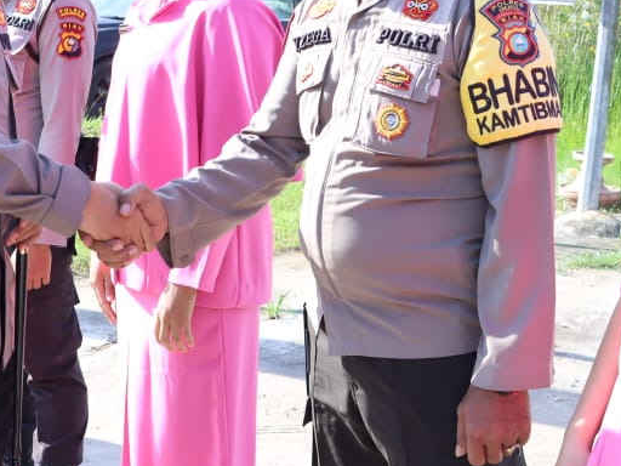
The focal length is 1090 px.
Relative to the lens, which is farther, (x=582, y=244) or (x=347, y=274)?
(x=582, y=244)

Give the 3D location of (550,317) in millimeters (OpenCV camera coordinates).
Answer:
(460, 161, 2235)

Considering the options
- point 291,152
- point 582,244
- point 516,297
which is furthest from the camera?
point 582,244

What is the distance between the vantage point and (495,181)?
87.4 inches

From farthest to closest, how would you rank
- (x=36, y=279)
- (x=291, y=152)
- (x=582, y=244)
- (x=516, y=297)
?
(x=582, y=244) > (x=36, y=279) > (x=291, y=152) > (x=516, y=297)

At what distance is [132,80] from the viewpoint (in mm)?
3100

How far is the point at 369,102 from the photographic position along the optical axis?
229 cm

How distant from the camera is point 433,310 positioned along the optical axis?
90.4 inches

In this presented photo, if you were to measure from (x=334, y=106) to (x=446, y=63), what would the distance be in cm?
30

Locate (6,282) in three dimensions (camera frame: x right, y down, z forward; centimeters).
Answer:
(-68, 11, 240)

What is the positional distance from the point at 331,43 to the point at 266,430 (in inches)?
102

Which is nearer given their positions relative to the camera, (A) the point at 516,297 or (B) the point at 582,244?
(A) the point at 516,297

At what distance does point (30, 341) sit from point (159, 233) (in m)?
1.21

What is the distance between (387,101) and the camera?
2.26 meters

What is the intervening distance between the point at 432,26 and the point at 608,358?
0.74m

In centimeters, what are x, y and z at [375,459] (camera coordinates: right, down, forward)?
(14, 51, 255)

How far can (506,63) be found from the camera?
7.17ft

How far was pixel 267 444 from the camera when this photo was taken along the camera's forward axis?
180 inches

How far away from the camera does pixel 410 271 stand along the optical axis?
229cm

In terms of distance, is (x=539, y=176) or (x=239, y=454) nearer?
(x=539, y=176)

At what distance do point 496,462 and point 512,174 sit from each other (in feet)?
1.91

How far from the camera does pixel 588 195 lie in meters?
9.39

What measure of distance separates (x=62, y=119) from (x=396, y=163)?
1547 millimetres
